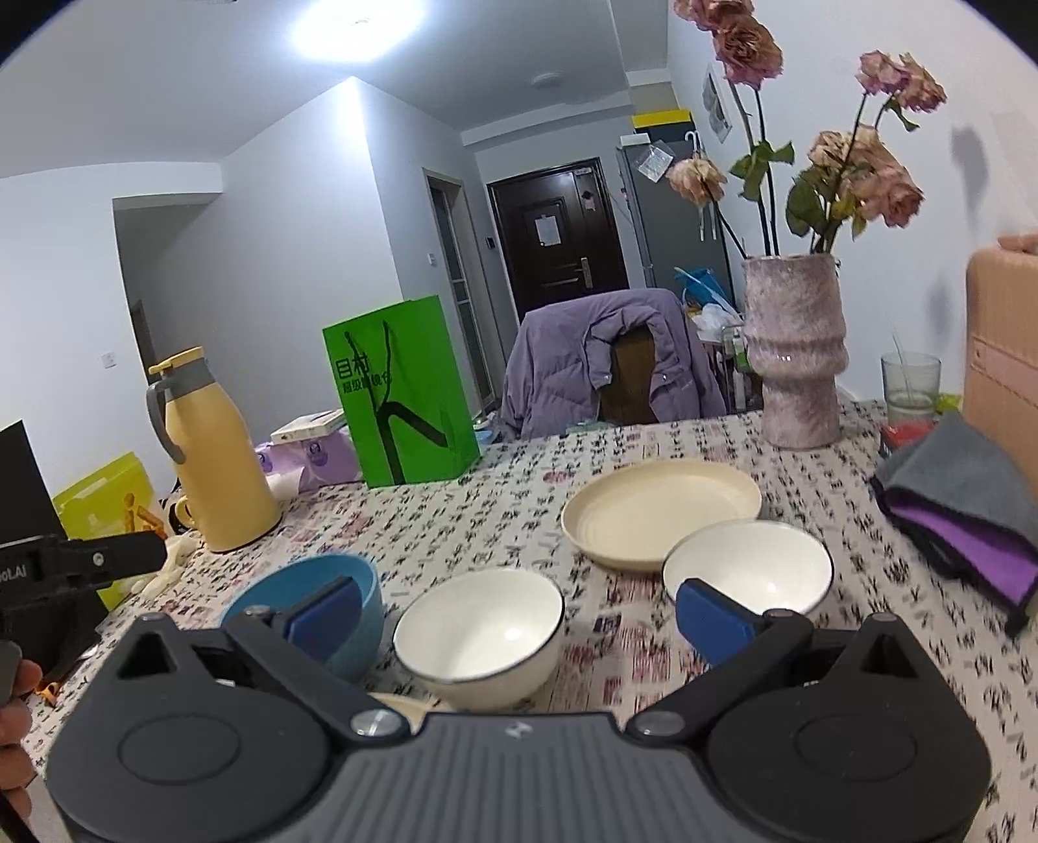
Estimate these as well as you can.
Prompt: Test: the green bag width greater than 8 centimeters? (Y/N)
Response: Y.

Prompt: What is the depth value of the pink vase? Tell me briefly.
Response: Approximately 47.5 centimeters.

